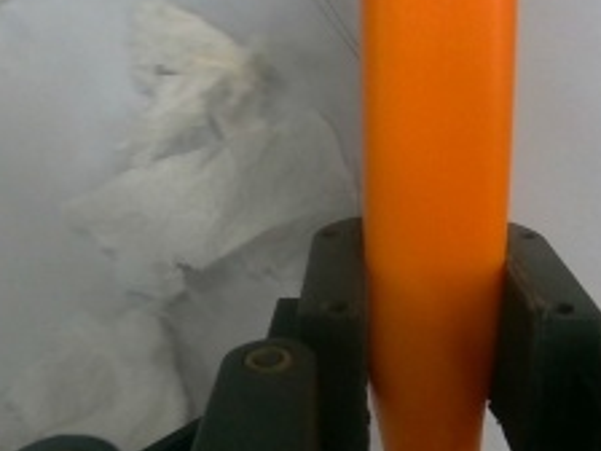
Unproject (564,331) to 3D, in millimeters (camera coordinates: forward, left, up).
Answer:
(71, -34, -14)

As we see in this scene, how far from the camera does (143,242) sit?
141 millimetres

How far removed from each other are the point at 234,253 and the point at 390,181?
0.079 metres

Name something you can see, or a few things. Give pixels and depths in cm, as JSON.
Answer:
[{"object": "brush", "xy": [435, 116], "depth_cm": 7.9}]

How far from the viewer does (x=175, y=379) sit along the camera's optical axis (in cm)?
15.5

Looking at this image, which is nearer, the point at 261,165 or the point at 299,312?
the point at 299,312

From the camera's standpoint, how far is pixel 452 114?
0.258 feet

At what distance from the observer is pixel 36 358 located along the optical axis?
15.4 cm

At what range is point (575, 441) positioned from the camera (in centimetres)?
7.4

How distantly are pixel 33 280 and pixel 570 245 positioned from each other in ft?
0.477

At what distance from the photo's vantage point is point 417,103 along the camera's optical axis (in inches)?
3.11

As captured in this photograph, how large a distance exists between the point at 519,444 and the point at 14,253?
0.131 m

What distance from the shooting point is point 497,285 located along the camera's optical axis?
85 millimetres

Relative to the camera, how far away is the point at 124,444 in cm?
15.2

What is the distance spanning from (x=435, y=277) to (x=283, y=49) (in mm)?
101

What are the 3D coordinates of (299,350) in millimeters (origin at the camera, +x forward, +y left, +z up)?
(73, 0, -16)

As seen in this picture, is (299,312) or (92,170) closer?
(299,312)
